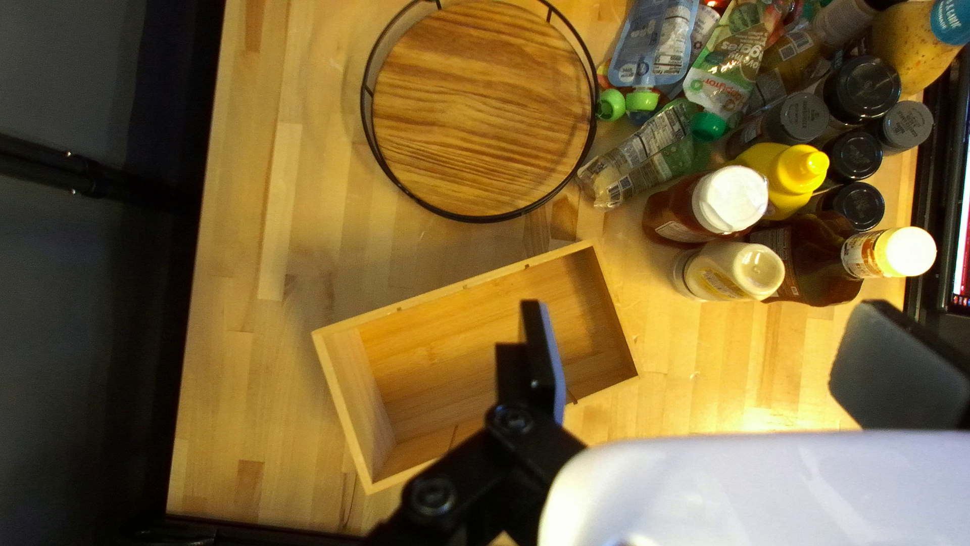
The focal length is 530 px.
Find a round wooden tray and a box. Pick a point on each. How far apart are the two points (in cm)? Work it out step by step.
Round wooden tray: pixel (483, 90), depth ≈ 55.2 cm
Box: pixel (409, 353), depth ≈ 56.2 cm
Gap in the image plane ≈ 28.6 cm
Depth gap = 56.2 - 55.2 = 1.0 cm
Distance = √(gap in the image plane² + depth gap²) = √(28.6² + 1.0²) = 28.6 cm
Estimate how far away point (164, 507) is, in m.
0.590
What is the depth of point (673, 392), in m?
0.567
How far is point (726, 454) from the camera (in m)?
0.078
